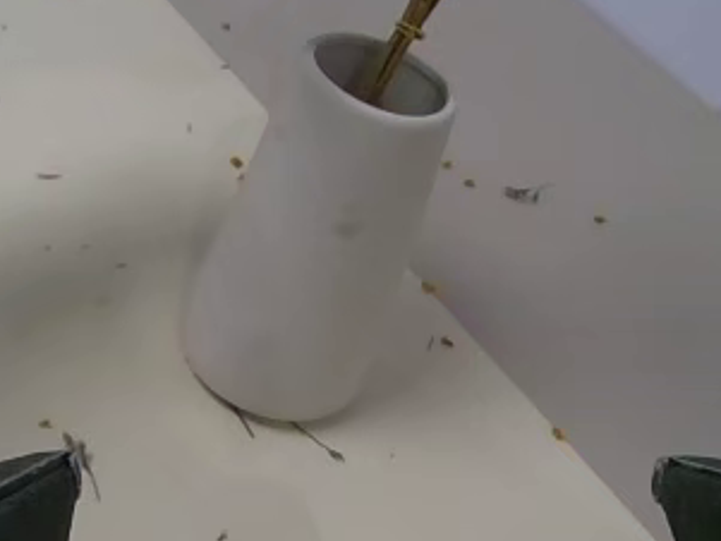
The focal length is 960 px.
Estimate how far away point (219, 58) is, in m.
0.561
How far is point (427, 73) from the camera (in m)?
0.325
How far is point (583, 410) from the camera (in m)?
0.448
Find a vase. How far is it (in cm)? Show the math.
Position in the image: (293, 293)
Edge pixels: (240, 194), (404, 267)
Size in pixels = √((404 − 240)² + (267 − 194)²) = 180 px
Real size ≈ 6.4 cm
Depth = focal length × real size / size in pixels = 960 × 6.4 / 180 = 34.1 cm
